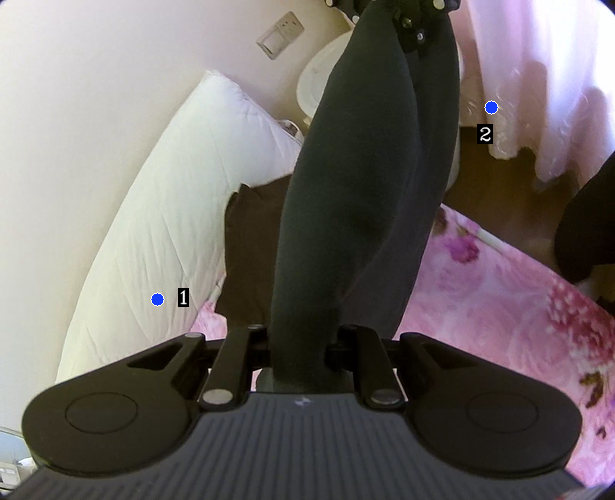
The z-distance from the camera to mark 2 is 0.700 m.
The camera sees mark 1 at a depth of 0.603 m.
